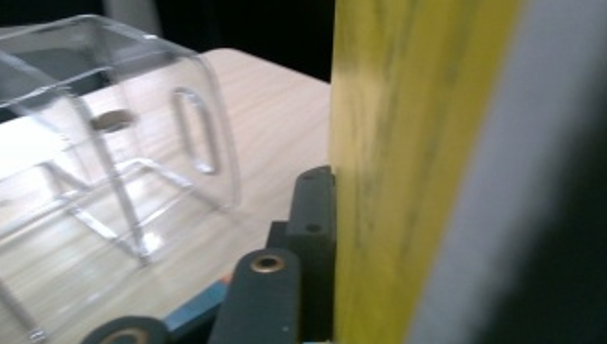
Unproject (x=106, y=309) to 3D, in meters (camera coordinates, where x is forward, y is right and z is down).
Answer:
(0.286, -0.137, 0.096)

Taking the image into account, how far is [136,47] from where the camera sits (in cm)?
31.5

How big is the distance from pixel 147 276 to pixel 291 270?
0.265 m

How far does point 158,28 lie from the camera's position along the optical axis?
5.402ft

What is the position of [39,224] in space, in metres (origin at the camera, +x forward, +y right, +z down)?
(0.349, -0.222, 0.045)

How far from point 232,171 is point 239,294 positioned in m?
0.273

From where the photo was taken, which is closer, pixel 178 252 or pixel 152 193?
pixel 178 252

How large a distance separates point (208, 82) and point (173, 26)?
1.502 metres

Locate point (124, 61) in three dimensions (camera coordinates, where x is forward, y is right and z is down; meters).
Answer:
(0.338, -0.146, -0.090)

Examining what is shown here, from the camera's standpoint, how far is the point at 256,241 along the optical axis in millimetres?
341

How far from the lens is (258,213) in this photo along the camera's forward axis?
0.367m

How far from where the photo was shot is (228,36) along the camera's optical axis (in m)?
1.590

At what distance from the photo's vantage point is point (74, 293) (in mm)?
297

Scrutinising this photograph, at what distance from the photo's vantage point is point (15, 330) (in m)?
0.274

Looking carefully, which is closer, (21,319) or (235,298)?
(235,298)

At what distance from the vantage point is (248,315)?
0.067 m

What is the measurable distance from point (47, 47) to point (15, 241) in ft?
0.515

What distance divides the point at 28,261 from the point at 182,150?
0.470 ft

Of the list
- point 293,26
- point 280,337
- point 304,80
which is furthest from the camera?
point 293,26

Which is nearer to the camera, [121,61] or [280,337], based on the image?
[280,337]

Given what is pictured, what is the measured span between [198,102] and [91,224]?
14.9 cm

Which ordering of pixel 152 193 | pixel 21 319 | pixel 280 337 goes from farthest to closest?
pixel 152 193
pixel 21 319
pixel 280 337

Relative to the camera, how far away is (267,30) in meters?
1.423
